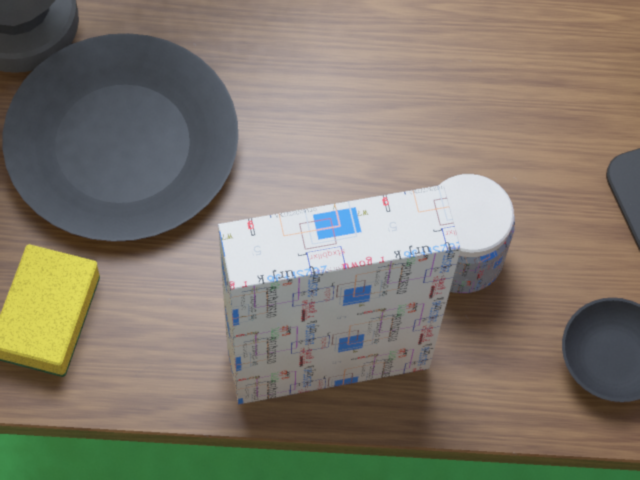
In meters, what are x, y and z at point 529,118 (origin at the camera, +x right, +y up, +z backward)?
(0.218, 0.126, -1.657)

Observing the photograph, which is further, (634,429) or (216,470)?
(216,470)

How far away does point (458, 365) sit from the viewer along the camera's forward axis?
154.1 centimetres

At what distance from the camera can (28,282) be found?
1.526m

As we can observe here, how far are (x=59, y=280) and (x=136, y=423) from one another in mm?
156

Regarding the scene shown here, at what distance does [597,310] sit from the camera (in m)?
1.550

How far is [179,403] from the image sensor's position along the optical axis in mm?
1517

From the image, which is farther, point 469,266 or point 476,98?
point 476,98

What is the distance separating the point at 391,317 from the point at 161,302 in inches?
10.86

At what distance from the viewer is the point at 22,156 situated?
1.604m

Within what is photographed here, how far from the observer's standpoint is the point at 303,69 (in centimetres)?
167.4

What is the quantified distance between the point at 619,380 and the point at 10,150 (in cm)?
64.4

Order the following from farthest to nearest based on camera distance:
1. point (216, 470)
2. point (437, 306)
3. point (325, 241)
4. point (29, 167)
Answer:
point (216, 470)
point (29, 167)
point (437, 306)
point (325, 241)

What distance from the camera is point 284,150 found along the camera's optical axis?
163.3 centimetres

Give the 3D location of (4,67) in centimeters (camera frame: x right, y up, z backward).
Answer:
(-32.7, 17.9, -165.0)

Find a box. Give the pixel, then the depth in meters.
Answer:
(336,292), 1.312 meters

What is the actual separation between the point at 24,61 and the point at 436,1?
44.2 cm

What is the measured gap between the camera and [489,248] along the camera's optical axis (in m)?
1.487

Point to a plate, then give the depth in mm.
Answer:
[120, 137], 1630 mm
